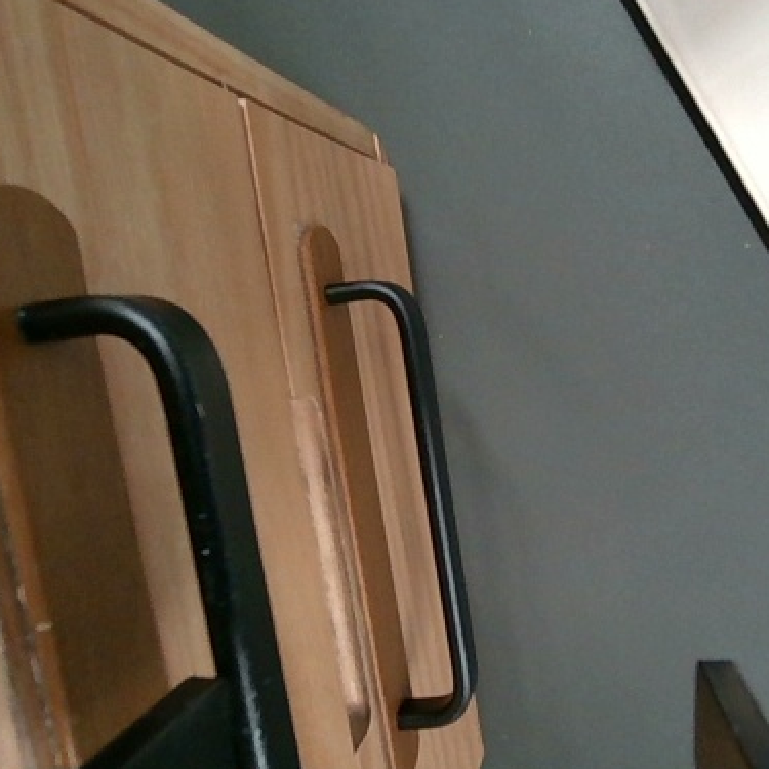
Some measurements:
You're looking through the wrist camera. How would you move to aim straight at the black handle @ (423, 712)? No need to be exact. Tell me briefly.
Slide 22 mm left and 81 mm down.
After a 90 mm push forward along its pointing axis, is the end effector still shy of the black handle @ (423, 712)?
Yes.
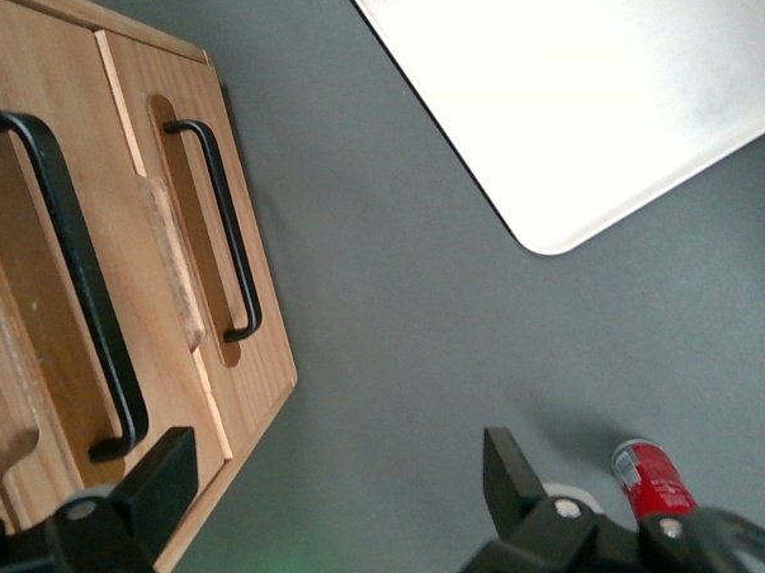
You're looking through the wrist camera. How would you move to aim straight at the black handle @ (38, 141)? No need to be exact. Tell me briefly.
Slide 130 mm left and 100 mm up.
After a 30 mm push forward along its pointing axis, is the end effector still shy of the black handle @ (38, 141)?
Yes.
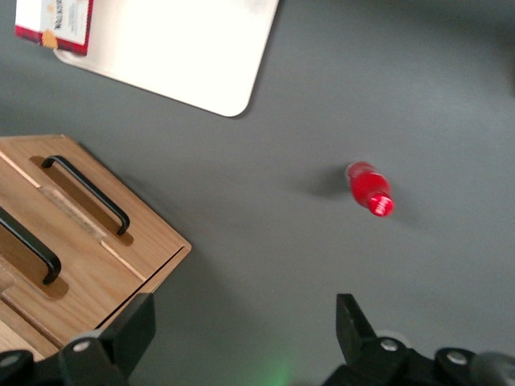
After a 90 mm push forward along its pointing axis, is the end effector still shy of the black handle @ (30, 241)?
Yes.
